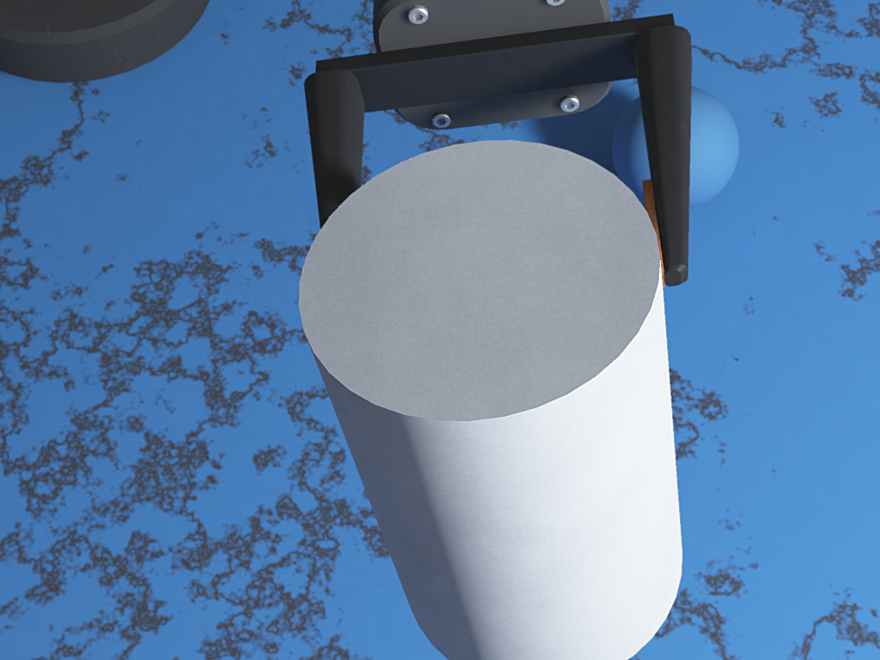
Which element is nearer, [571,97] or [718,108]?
[571,97]

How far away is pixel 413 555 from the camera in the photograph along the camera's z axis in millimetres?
295

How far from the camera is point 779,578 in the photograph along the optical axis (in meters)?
0.591

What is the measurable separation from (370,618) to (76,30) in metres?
0.312

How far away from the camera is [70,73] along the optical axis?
71.1 cm

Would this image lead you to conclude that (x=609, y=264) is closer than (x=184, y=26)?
Yes

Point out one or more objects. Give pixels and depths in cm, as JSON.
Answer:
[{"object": "mug", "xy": [506, 396], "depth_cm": 24.6}]

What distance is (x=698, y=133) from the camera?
0.640m

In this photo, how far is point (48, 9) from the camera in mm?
700

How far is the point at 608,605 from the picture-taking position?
0.304m

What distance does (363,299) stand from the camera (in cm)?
26.5

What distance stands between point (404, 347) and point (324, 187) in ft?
0.338

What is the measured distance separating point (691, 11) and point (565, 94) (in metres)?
0.388

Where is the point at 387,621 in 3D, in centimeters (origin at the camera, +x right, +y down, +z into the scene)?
(-2.1, 11.4, 58.0)

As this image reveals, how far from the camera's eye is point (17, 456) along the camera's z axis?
61.6 centimetres

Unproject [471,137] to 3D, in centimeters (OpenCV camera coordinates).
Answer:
(1.5, -9.2, 70.6)

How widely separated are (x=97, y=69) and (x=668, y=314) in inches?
11.68

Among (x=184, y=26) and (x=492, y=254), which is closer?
(x=492, y=254)
